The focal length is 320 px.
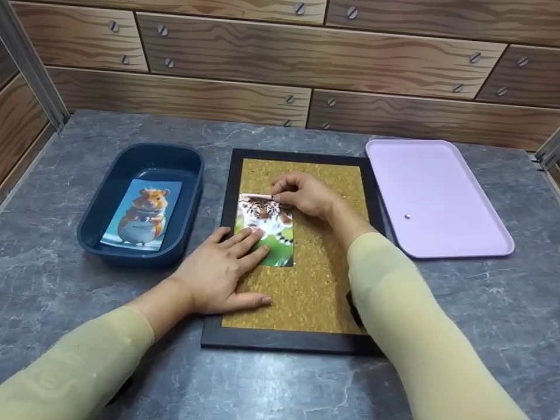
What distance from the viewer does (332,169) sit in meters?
0.672

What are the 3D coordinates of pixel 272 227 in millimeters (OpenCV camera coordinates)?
(-14, 32, 577)

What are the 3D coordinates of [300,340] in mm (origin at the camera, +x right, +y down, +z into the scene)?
(29, 190, 468)

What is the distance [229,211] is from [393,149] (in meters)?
0.405

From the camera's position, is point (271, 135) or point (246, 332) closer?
point (246, 332)

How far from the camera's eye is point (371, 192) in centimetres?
64.3

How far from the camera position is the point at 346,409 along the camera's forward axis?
431 millimetres

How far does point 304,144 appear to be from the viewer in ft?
2.393

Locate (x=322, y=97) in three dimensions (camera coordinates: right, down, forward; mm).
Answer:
(96, -252, 705)

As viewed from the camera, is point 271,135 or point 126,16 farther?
point 271,135

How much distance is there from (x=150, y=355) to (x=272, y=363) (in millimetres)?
174

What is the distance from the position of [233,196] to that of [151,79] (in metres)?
0.332

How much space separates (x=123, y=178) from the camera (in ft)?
1.937

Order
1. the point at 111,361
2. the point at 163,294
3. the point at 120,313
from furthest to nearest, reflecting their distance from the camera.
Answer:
the point at 163,294, the point at 120,313, the point at 111,361

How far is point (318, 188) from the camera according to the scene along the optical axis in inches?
21.16

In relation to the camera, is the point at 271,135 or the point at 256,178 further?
the point at 271,135

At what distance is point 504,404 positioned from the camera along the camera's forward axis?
11.52 inches

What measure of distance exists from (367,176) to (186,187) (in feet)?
1.220

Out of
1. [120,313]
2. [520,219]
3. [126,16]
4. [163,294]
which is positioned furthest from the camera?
[520,219]

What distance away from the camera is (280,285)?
0.515 metres

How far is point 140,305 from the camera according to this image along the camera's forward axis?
1.293 feet

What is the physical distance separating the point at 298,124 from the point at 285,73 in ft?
0.446

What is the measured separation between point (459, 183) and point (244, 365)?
1.814ft
